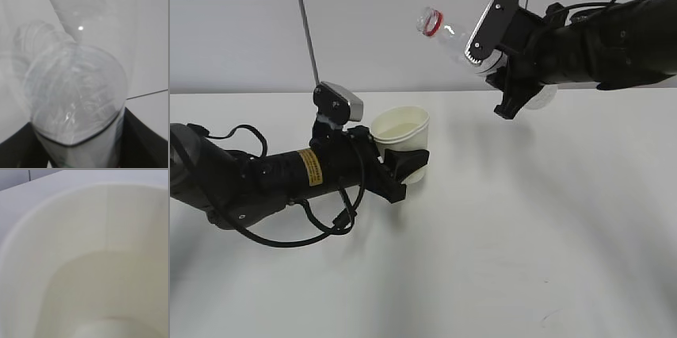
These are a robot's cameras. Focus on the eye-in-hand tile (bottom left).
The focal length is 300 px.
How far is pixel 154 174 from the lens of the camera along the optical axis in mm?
498

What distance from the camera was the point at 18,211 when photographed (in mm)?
375

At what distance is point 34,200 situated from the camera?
1.313ft

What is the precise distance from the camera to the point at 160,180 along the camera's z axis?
1.574ft

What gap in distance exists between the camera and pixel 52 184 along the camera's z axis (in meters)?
0.44

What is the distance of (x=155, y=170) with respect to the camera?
1.686 feet

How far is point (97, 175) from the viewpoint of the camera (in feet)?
1.57

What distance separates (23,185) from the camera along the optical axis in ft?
1.42
